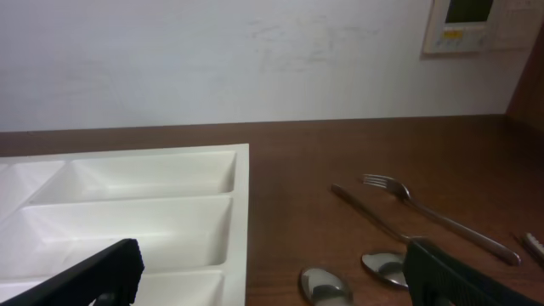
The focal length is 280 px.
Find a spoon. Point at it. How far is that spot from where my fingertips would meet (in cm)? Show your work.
Where the fingertips would meet: at (268, 253), depth ≈ 9.5 cm
Spoon: at (327, 291), depth ≈ 26.3 cm
Forward = object depth - fingertip depth = 26.3 - 9.5 = 16.8 cm
Right of the fingertips ≈ 5.6 cm
Down from the fingertips ≈ 10.0 cm
Straight-line distance = sqrt(forward^2 + right^2 + down^2) = sqrt(16.8^2 + 5.6^2 + 10.0^2) = 20.3 cm
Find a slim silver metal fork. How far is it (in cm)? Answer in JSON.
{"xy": [378, 181], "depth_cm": 41.2}
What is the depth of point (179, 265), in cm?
29.5
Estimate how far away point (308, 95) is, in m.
0.594
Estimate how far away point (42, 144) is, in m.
0.560
